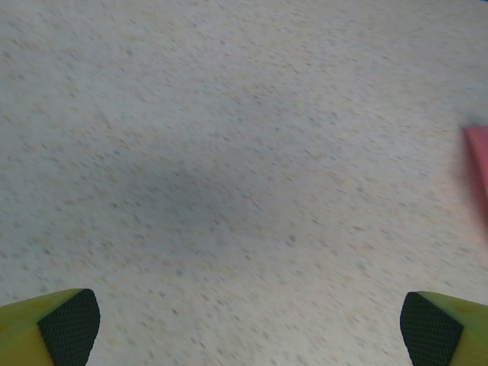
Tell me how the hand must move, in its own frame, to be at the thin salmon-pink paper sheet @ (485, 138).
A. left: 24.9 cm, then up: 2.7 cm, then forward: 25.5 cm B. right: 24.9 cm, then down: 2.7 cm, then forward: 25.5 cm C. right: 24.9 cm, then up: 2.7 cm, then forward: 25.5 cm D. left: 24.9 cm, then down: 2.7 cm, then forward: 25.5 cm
B. right: 24.9 cm, then down: 2.7 cm, then forward: 25.5 cm
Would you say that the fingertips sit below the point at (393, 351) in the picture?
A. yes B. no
B. no
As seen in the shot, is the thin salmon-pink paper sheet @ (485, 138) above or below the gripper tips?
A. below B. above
B. above
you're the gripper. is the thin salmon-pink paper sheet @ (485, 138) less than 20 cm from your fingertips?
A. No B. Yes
A. No
